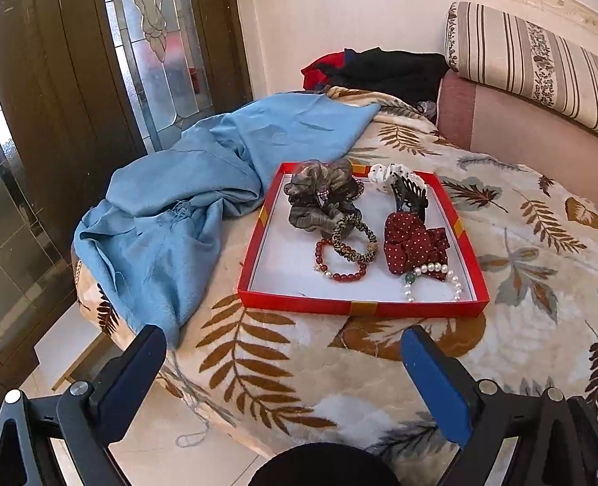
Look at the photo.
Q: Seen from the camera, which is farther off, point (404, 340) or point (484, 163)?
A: point (484, 163)
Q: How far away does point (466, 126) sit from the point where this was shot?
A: roughly 59.0 centimeters
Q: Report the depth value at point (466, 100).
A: roughly 56.5 centimeters
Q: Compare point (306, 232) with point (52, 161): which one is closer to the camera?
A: point (306, 232)
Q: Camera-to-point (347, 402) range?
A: roughly 21.3 centimeters
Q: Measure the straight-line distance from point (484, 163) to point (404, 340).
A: roughly 60.4 centimeters
